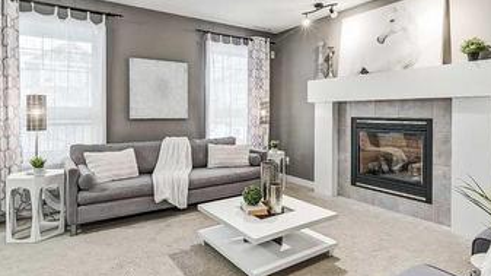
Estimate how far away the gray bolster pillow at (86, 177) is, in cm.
275.8
